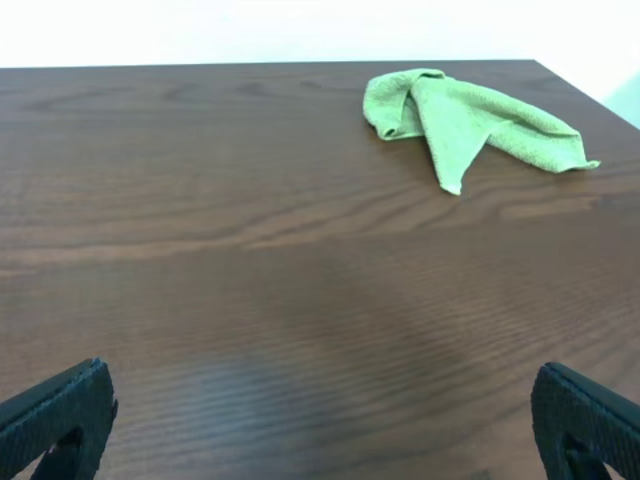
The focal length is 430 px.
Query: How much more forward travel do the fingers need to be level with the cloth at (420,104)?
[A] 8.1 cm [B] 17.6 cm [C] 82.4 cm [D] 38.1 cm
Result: [D]
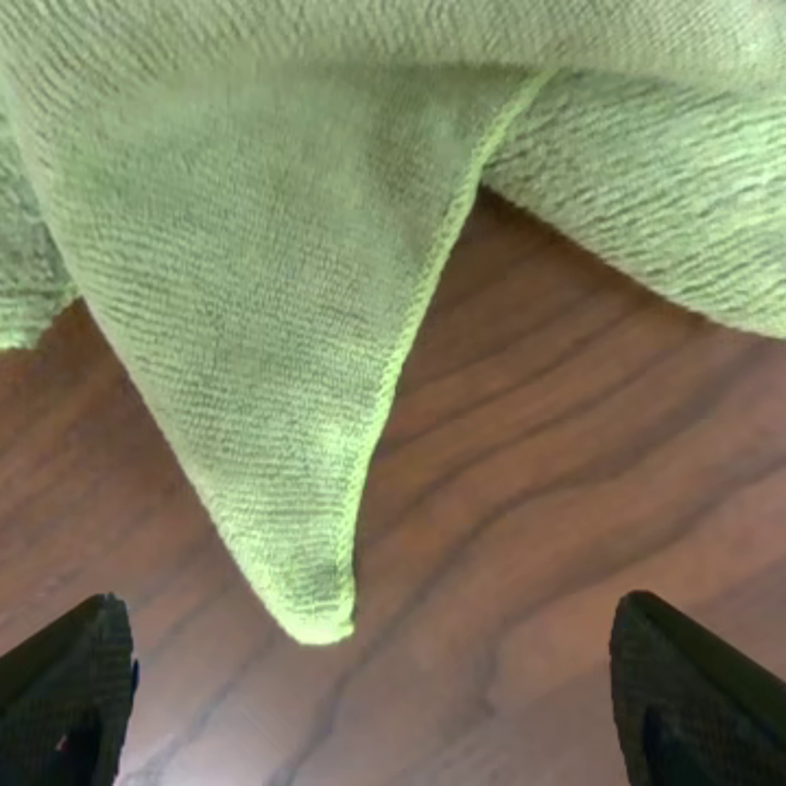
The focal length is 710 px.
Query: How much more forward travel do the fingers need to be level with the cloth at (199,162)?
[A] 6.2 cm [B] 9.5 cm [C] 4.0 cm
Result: [A]
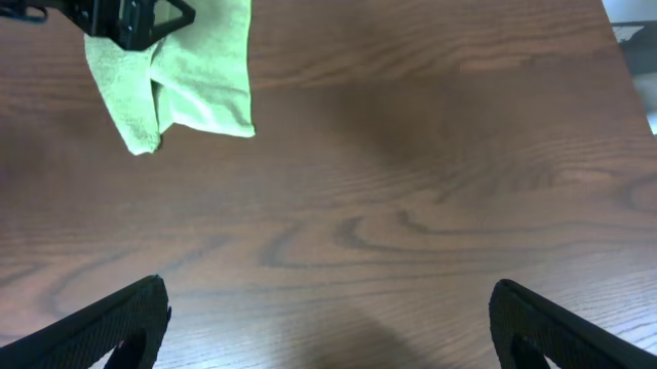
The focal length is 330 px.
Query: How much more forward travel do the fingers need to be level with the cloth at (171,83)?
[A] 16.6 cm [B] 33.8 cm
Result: [B]
